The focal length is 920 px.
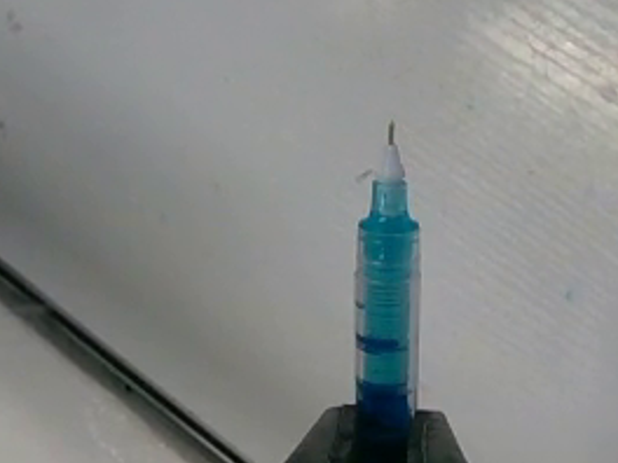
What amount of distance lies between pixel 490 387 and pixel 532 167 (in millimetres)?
70

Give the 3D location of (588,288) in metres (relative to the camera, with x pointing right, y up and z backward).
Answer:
(0.085, -0.017, -0.270)

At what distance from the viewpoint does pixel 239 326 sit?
32.9 cm

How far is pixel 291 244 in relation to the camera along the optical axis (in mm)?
319

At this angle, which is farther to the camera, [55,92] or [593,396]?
[55,92]

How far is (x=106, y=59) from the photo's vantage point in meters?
0.358

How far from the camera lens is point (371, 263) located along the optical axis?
0.134 metres

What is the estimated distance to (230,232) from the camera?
33.1 centimetres

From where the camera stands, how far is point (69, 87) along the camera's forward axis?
1.203ft

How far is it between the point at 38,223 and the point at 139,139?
0.188 feet

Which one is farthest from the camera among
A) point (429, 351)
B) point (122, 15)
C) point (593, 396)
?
point (122, 15)

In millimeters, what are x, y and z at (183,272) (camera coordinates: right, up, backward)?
(-44, -15, -341)

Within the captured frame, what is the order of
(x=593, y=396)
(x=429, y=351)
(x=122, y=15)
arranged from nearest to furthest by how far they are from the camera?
(x=593, y=396) < (x=429, y=351) < (x=122, y=15)

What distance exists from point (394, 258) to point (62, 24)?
0.884ft

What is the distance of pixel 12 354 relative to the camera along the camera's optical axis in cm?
37.1

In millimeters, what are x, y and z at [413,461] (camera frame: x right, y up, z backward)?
(14, -30, -118)

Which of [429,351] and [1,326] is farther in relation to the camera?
[1,326]

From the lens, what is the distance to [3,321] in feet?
1.224

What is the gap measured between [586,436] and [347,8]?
15.9cm

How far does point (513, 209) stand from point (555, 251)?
19mm

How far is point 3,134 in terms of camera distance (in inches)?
15.03

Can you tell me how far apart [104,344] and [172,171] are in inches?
2.84
